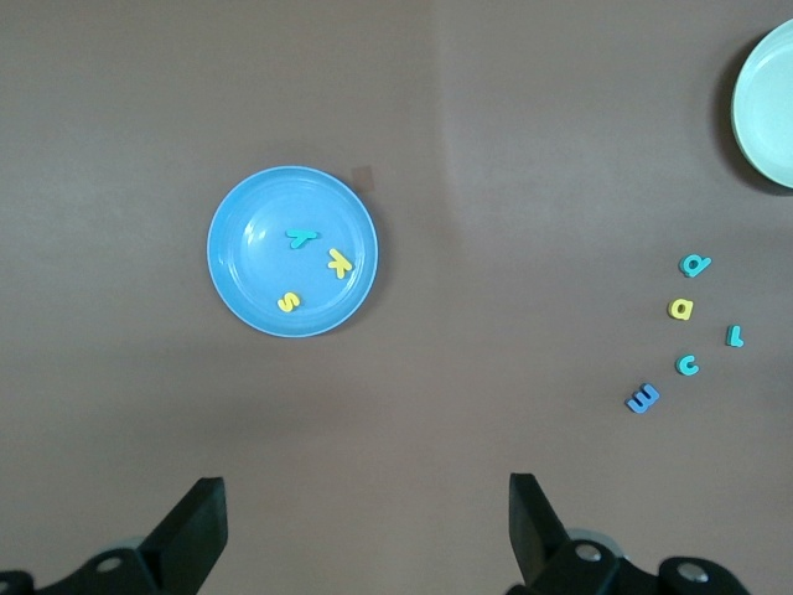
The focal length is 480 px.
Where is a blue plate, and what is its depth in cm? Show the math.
Position in the image: (293, 238)
Edges: (207, 251), (377, 251)
Apparent span = 377 - 207 = 170 px
Physical span ≈ 19.7 cm
Distance = focal length · physical span / apparent span = 480 · 19.7 / 170 = 55.6 cm
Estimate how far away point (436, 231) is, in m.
0.580
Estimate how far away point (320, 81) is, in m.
0.560
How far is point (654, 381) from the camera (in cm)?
60.3
